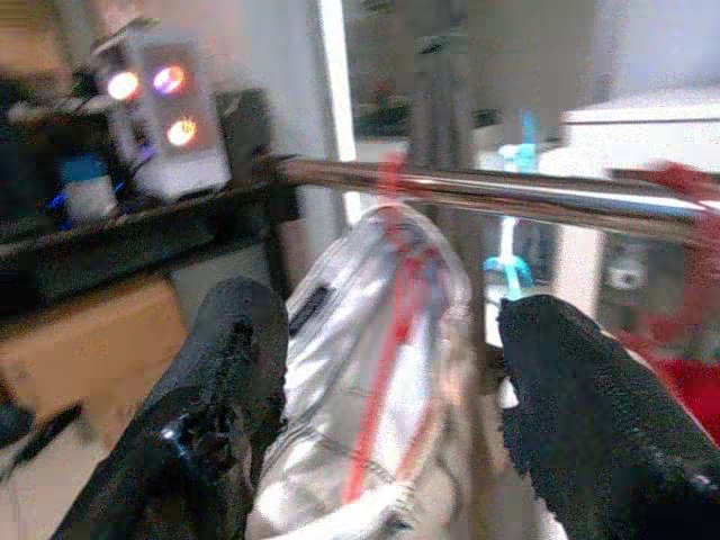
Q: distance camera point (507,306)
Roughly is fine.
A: 10 cm
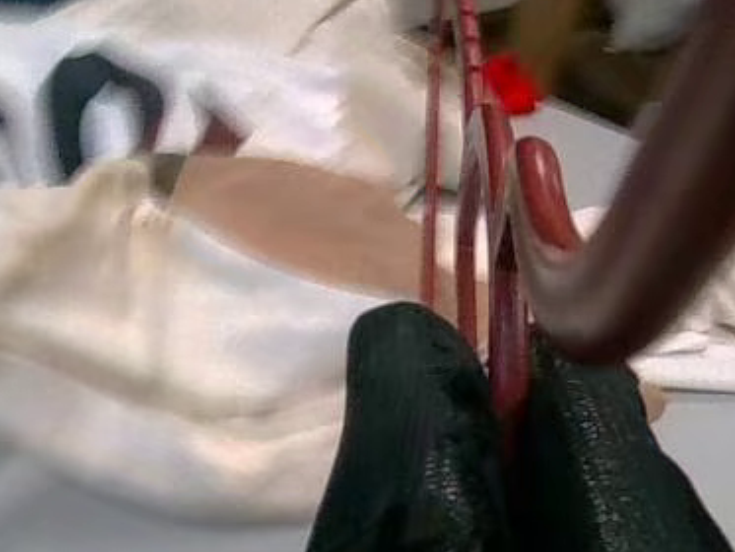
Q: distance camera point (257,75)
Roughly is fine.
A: 43 cm
